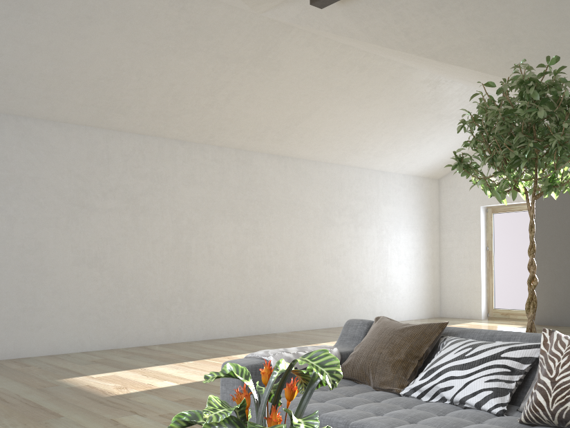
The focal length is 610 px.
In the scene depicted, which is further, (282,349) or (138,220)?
(138,220)

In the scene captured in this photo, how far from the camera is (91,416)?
4.21 m

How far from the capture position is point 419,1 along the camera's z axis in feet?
18.9

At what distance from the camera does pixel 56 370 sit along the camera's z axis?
626 cm

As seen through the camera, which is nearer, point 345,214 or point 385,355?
point 385,355

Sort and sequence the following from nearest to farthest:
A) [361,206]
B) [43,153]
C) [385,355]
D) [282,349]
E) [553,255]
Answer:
[385,355] < [282,349] < [43,153] < [553,255] < [361,206]

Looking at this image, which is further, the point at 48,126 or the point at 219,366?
the point at 48,126

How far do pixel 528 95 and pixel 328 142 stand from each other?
7.03m

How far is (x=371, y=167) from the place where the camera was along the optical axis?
1095cm

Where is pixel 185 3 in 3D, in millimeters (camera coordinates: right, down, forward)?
(-967, -2076, 6420)

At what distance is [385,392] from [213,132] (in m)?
6.48

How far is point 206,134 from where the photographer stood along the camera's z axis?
28.7 ft

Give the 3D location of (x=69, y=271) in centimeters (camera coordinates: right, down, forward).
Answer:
(-258, 70, 769)

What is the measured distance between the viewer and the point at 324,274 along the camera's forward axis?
1015 cm

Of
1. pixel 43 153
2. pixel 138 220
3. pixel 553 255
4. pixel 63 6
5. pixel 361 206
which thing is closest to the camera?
pixel 63 6

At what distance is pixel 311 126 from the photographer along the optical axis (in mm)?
9169

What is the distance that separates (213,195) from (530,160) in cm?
651

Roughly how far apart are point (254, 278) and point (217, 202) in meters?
1.27

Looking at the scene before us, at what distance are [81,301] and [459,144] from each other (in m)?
6.83

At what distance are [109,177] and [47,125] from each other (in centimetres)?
91

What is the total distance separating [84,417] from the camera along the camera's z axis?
4.18m

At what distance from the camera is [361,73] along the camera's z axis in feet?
26.8

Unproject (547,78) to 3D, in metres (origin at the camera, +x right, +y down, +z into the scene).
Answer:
(2.68, -1.39, 6.14)
